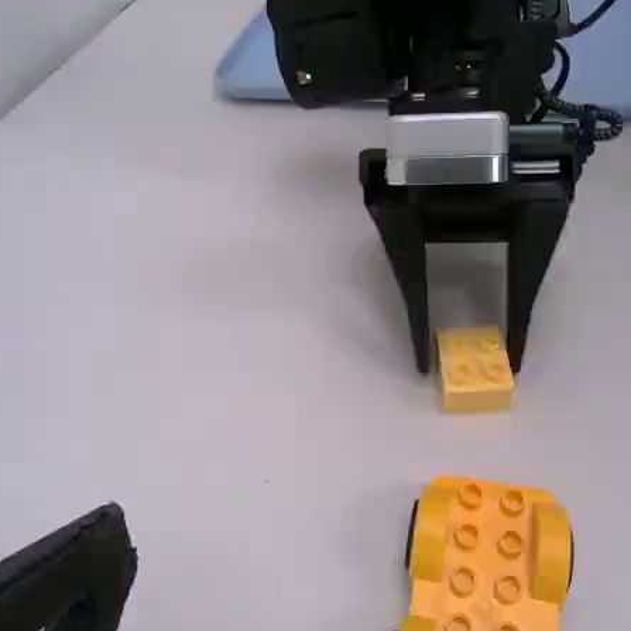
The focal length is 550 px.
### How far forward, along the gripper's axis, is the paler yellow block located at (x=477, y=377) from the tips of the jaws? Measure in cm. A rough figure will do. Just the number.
15

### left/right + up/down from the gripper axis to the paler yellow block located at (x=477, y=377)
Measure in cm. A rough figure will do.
right: 4, down: 6

